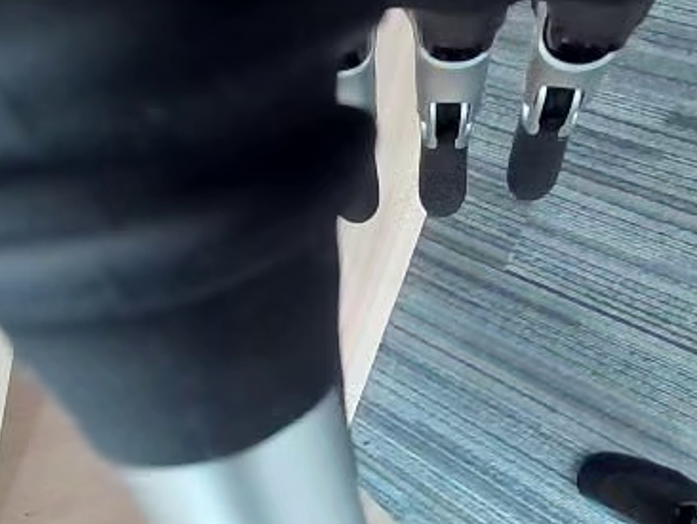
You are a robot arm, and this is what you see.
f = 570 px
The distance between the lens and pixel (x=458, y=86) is 154 mm.
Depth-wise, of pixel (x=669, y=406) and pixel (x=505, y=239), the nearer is pixel (x=669, y=406).
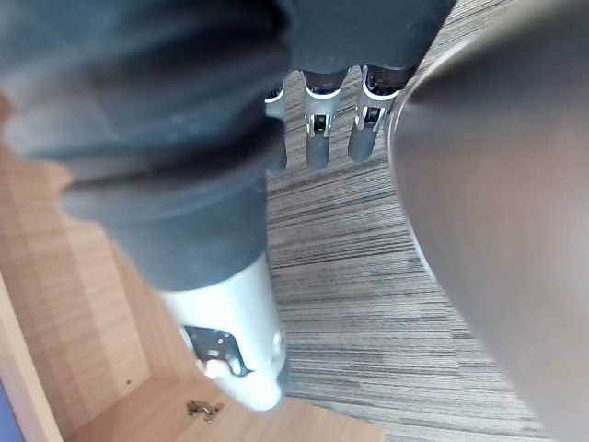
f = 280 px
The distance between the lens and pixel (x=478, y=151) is 73 mm.
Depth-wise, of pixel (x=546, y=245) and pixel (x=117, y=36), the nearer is pixel (x=117, y=36).
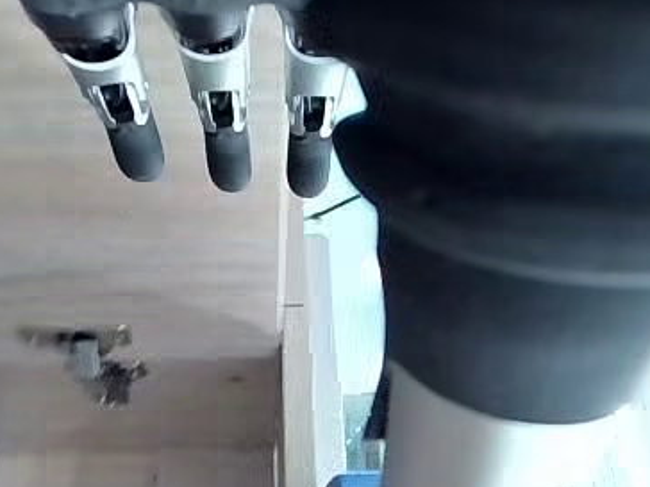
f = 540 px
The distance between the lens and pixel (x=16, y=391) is 328 mm.
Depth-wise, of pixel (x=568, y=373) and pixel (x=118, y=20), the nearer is pixel (x=568, y=373).
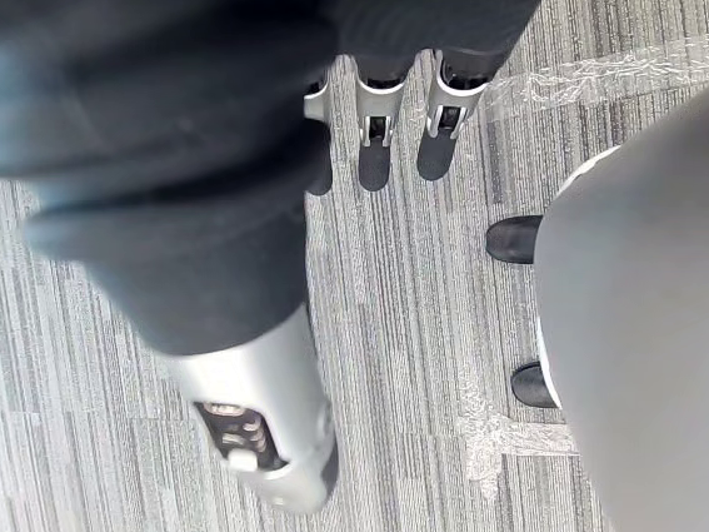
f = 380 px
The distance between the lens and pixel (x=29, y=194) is 869 mm.
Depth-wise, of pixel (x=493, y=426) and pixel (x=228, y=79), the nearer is pixel (x=228, y=79).
